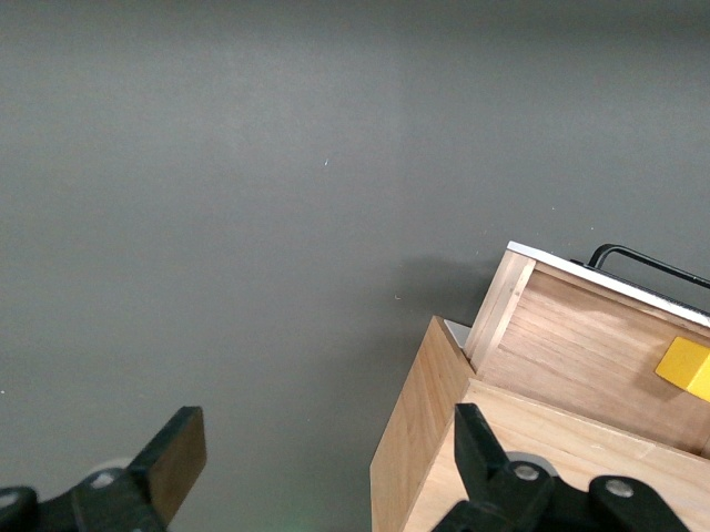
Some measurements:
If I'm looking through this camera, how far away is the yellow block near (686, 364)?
17.4 inches.
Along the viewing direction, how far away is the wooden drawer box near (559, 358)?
18.5 inches.
